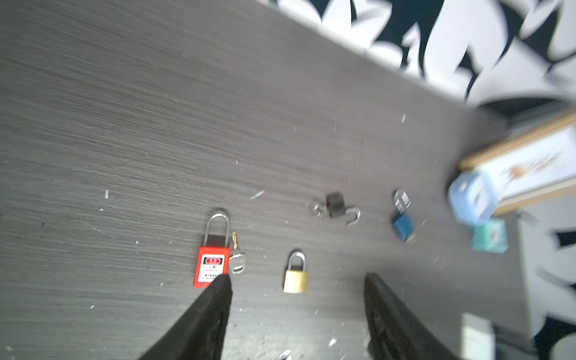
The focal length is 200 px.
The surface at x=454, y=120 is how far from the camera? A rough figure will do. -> It's about 52 cm away.
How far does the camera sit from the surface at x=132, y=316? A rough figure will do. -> It's about 24 cm away.
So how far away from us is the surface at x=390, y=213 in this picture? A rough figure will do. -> About 39 cm from the camera.
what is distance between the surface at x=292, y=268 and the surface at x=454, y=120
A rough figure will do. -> That's roughly 53 cm.
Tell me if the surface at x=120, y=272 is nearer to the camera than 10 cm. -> no
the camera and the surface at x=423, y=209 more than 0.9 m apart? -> no
